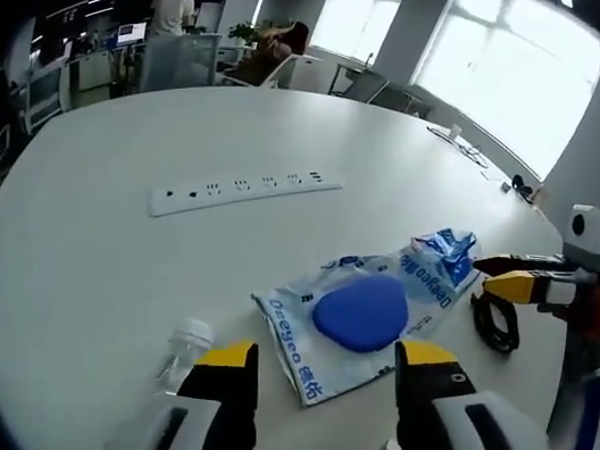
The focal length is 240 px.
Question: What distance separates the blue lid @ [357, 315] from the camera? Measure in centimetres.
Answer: 21.6 cm

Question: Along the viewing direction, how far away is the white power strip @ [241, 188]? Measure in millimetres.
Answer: 331 mm

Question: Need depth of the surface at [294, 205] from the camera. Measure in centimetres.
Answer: 33.1 cm

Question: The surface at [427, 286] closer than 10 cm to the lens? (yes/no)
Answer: No

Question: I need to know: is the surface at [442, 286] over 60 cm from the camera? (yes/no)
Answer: No

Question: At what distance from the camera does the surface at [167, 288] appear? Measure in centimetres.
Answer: 20.1 cm

